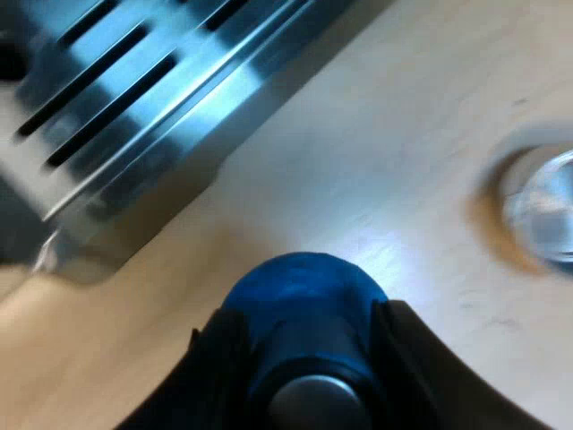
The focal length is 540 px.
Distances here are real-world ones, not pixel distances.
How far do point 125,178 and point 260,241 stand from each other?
7.6 cm

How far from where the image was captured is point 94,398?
0.247m

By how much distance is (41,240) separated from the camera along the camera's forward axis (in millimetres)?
199

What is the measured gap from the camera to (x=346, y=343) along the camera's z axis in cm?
10.0

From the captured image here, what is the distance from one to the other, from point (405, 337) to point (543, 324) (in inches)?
7.55

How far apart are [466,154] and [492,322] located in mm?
82

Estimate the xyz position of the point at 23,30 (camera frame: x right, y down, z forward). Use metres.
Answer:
(-0.100, -0.073, 0.202)

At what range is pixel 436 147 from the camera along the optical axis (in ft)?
0.866

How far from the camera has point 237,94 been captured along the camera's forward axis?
0.207m

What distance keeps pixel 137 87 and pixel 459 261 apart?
0.164m

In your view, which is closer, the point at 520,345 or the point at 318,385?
the point at 318,385

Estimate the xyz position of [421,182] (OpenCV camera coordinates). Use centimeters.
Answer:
(6.1, -2.2, 26.2)

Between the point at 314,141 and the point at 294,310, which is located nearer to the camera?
the point at 294,310

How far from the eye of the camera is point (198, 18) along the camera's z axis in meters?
0.206

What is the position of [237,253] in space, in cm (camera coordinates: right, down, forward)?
(-2.6, 1.2, 25.5)

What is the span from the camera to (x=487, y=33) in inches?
10.61

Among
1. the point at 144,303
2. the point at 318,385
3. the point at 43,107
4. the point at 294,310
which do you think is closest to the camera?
the point at 318,385

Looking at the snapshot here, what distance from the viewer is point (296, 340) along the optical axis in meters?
0.099

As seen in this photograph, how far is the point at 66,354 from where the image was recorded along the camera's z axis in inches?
9.77

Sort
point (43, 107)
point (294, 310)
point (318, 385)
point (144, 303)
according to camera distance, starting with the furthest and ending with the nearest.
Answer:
point (144, 303)
point (43, 107)
point (294, 310)
point (318, 385)

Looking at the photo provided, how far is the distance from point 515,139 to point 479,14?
6.4 cm

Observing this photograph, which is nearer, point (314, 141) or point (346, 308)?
point (346, 308)
